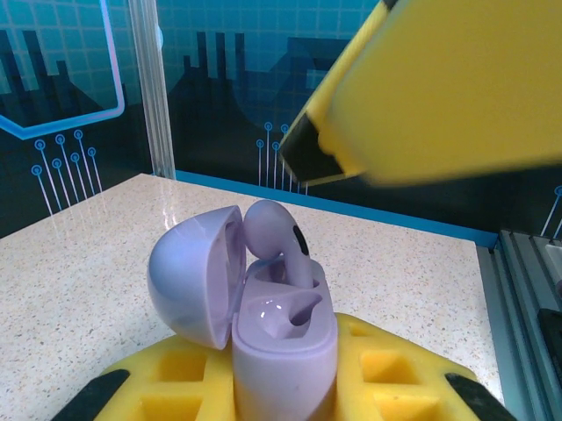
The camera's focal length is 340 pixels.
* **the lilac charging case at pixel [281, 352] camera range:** 6.1cm.
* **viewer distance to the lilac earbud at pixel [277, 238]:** 8.3cm.
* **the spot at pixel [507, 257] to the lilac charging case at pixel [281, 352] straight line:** 60.0cm.
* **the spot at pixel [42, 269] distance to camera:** 47.2cm.
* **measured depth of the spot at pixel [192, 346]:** 7.4cm.
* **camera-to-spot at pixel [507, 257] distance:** 53.9cm.
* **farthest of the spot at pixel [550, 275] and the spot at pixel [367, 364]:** The spot at pixel [550, 275].
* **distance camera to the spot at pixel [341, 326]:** 8.3cm.
